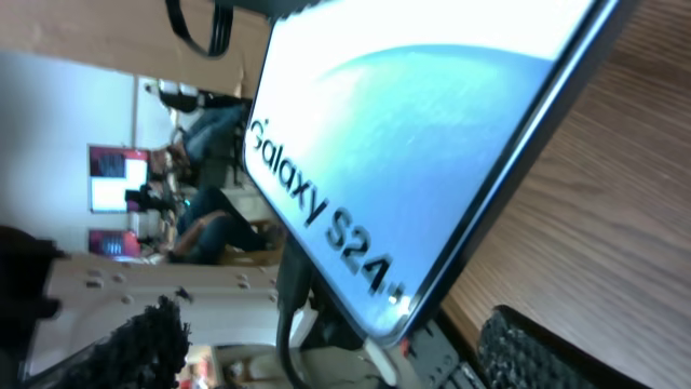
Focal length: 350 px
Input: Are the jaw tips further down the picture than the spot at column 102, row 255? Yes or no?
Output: yes
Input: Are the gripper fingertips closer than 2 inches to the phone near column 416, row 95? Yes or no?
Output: no
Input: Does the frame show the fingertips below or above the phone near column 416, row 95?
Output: below
